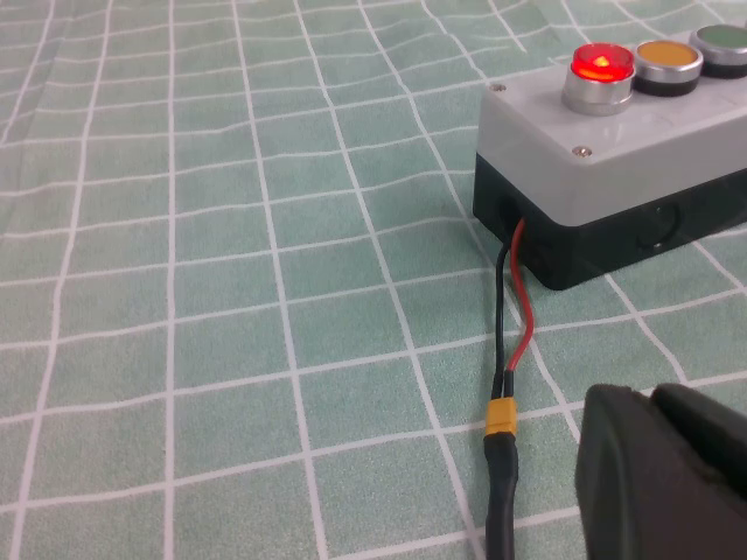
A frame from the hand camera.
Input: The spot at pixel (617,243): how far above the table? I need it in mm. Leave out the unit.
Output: 16
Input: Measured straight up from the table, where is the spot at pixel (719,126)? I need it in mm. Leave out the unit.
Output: 60
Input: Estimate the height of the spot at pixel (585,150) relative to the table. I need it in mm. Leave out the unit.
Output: 64
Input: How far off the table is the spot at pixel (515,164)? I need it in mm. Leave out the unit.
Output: 45
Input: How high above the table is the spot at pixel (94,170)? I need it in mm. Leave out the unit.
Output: 0
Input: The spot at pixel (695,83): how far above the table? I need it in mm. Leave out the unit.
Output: 68
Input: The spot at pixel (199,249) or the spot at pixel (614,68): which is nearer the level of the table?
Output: spot at pixel (199,249)
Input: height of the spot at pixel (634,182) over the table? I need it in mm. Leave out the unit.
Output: 47
